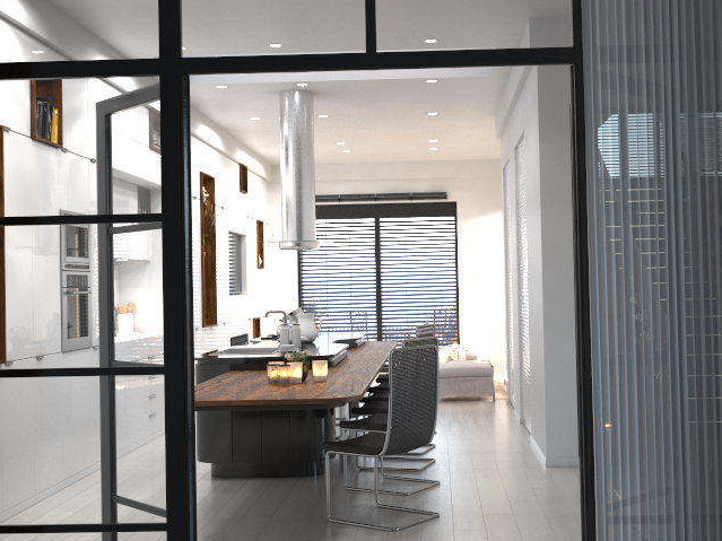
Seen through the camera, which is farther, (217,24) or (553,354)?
(553,354)

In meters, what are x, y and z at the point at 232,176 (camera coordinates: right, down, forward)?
(-1.68, -1.23, 13.17)

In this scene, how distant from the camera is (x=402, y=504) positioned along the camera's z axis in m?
6.28

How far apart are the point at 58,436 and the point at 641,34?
7.57ft

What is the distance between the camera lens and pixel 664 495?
9.84 feet

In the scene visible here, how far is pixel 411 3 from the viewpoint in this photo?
11.0 feet

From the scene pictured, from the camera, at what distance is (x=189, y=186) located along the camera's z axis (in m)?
3.40

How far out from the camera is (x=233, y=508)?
630 centimetres

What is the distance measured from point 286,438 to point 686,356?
4507 mm

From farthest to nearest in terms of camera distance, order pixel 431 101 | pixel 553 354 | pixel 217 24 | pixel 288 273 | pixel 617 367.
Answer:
pixel 288 273 → pixel 431 101 → pixel 553 354 → pixel 217 24 → pixel 617 367

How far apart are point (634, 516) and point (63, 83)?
2.34 m

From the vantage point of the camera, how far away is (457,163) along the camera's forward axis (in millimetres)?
15797

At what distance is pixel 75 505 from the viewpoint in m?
3.42

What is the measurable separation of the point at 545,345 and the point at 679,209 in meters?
4.50

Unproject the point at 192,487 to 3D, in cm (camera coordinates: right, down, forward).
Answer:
(-56, 72, 337)

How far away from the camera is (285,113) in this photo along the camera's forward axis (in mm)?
10061

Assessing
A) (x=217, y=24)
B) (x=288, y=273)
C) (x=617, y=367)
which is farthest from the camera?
(x=288, y=273)

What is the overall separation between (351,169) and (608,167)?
12978 millimetres

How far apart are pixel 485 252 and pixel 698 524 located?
12880mm

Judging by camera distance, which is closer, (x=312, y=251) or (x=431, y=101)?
(x=431, y=101)

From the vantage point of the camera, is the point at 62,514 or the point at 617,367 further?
the point at 62,514

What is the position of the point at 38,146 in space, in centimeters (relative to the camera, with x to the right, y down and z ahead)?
(-109, -42, 344)

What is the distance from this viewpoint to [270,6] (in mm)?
3392
